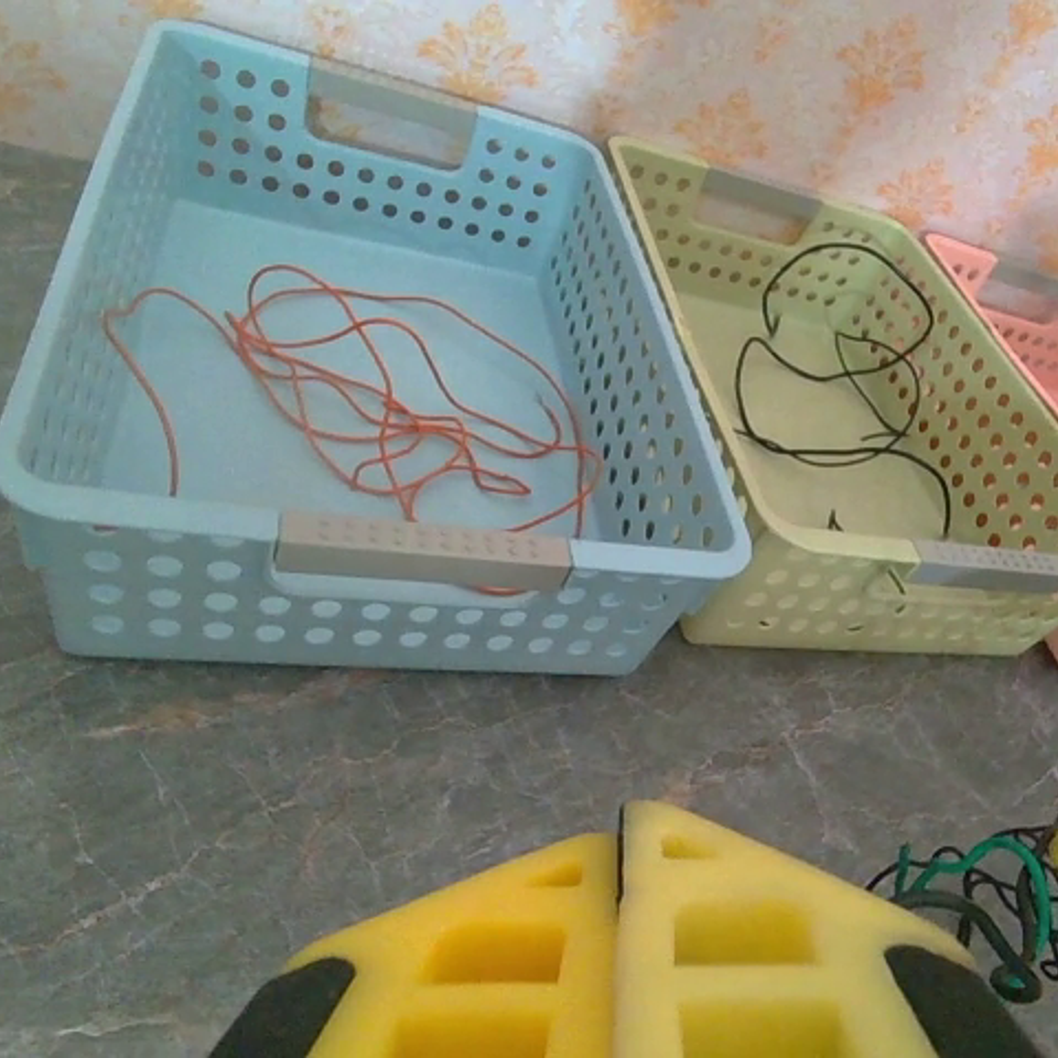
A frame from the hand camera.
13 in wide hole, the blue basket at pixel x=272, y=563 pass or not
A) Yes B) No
A) Yes
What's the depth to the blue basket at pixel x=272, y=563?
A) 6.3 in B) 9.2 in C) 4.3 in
B) 9.2 in
